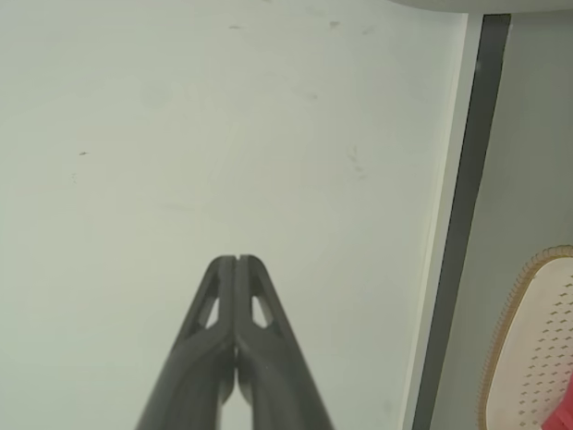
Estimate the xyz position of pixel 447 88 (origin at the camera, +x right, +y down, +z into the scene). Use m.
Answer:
(0.227, -0.178, 0.673)

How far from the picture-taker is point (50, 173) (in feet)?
1.993

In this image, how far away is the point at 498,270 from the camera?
70.8cm

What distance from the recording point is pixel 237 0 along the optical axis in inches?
23.14

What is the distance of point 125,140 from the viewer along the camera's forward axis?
615 millimetres

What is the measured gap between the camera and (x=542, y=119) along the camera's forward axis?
618 millimetres

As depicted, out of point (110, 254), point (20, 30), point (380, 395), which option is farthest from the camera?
point (380, 395)

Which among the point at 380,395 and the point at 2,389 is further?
the point at 380,395

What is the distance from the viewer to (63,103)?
0.583 m

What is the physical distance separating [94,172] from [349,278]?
0.430 metres

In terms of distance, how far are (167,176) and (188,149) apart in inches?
1.93

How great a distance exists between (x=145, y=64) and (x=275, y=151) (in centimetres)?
20.8

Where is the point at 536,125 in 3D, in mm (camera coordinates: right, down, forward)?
(329, -117, 627)

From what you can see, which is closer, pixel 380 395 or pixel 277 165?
pixel 277 165

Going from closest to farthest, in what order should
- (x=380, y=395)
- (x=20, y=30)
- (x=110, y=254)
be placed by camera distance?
(x=20, y=30) < (x=110, y=254) < (x=380, y=395)

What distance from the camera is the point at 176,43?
1.933 feet

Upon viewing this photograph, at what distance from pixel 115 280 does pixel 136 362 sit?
0.156 m

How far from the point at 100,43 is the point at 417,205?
508 mm

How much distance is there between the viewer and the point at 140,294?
69.0 centimetres

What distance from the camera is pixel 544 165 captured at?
0.616m

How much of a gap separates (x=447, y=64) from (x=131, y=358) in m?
0.655

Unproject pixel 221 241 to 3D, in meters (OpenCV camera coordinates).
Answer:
(-0.099, 0.040, 0.693)

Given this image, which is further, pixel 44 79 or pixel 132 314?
pixel 132 314
